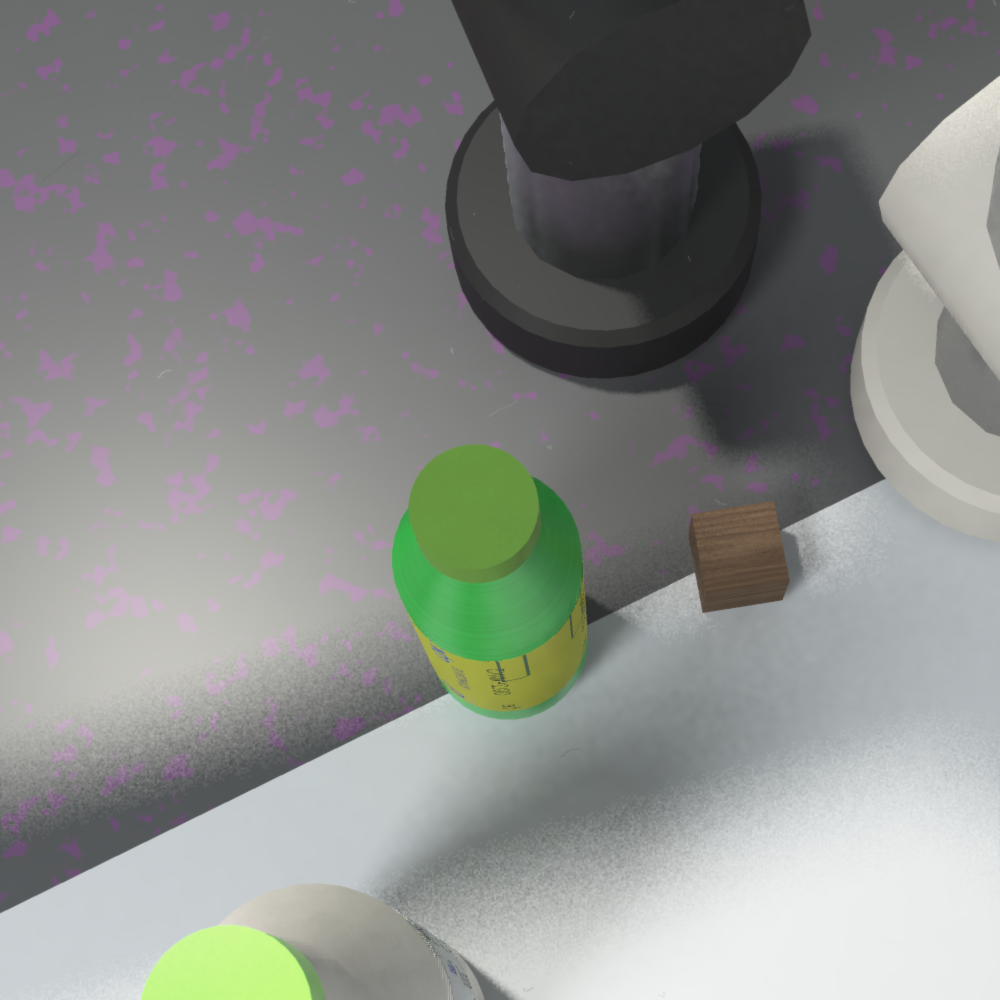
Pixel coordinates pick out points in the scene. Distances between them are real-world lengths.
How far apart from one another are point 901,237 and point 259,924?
24.5 cm

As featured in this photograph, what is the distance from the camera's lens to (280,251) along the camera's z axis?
611mm

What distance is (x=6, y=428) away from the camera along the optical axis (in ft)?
1.966

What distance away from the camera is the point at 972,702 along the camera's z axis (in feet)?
1.823

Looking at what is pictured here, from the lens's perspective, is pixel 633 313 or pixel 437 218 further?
pixel 437 218

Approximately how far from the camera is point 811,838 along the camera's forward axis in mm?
547

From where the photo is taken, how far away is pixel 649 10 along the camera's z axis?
399 millimetres

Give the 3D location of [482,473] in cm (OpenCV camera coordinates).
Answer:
(-0.4, -0.6, 43.0)

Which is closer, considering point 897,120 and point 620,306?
point 620,306

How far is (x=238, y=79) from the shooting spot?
0.630 m

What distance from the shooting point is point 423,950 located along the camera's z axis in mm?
407

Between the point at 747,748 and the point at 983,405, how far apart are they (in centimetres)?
12.2

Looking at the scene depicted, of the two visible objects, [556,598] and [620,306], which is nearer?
[556,598]

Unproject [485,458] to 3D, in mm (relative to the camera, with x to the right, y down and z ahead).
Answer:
(-3, -10, 431)

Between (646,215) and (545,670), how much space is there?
13.2 cm

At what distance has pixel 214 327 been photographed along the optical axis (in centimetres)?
60.5

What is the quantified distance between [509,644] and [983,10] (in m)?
0.299

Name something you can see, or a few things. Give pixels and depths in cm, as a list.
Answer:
- bottle [493,582]: 44.1 cm
